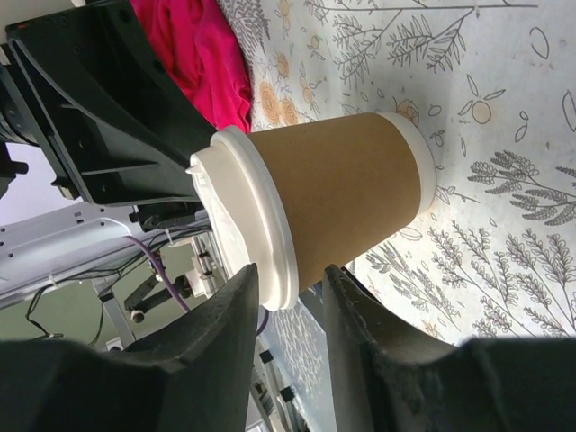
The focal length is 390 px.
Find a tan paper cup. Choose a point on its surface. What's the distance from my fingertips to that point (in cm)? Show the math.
Where the fingertips would meet: at (290, 268), depth ≈ 14.9 cm
Tan paper cup: at (313, 188), depth ≈ 16.2 cm
Ahead = object depth − fingertip depth = 16.2 − 14.9 = 1.3 cm
Right of the fingertips ≈ 1.0 cm
Down from the fingertips ≈ -3.2 cm
Distance = √(ahead² + right² + down²) = √(1.3² + 1.0² + (-3.2)²) = 3.6 cm
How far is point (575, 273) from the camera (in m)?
0.145
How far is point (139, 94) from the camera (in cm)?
23.9
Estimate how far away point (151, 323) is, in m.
1.600
